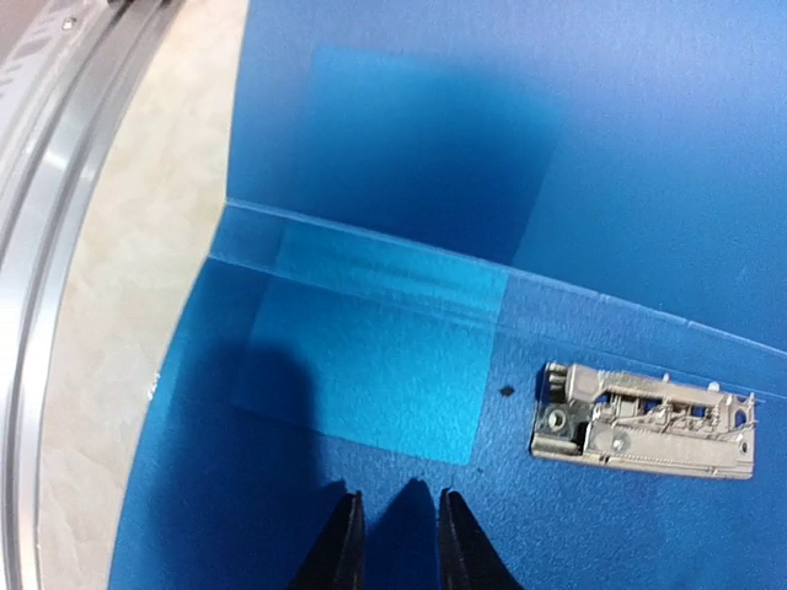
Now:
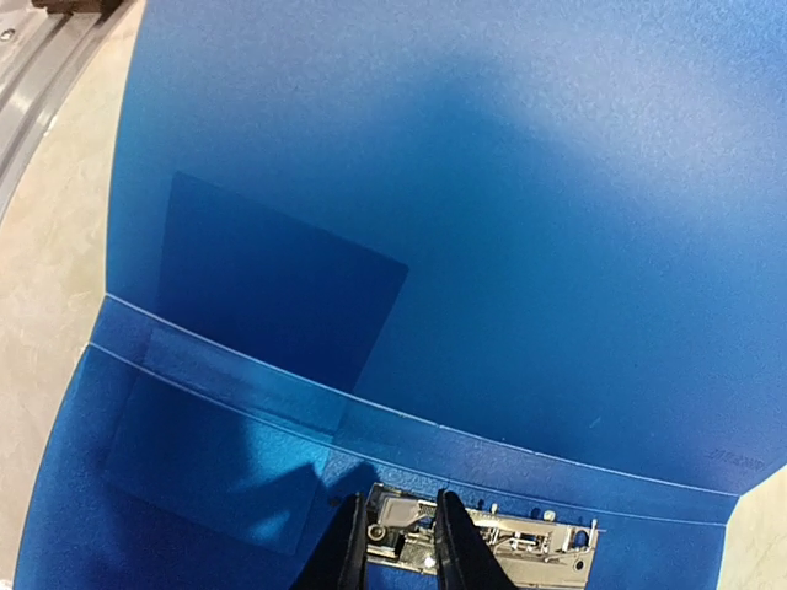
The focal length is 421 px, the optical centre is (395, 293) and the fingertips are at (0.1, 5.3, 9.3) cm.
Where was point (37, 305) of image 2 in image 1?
[156, 244]
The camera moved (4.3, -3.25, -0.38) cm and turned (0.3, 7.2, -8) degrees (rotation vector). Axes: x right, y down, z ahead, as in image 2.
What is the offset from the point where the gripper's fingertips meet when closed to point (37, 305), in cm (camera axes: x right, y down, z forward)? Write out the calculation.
Match in image 1: (156, 244)
Lens distortion: too large to triangulate
Depth by eye ≈ 11.9 cm
Right of the camera ≈ -13.6 cm
Down from the camera ≈ 0.4 cm
Offset = (right, down, depth) − fingertips = (-13.6, 0.4, 11.9) − (0.1, 5.3, 9.3) = (-13.7, -4.9, 2.6) cm
Between the fingers? no
